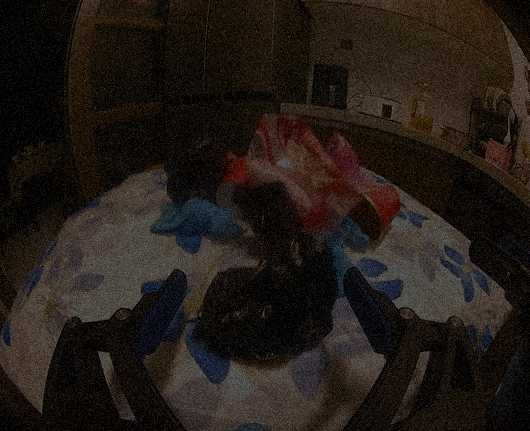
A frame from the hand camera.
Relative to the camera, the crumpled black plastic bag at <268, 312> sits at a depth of 10 centimetres.
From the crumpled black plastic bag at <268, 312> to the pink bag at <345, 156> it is 29 centimetres.
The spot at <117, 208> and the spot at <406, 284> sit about 39 centimetres from each other.
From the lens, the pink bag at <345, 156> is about 31 centimetres away.
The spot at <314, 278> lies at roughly 10 centimetres from the camera.
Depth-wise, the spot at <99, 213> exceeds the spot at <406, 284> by 6 centimetres.
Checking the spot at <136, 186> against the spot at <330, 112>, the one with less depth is the spot at <136, 186>.
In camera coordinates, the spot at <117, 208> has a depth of 25 centimetres.
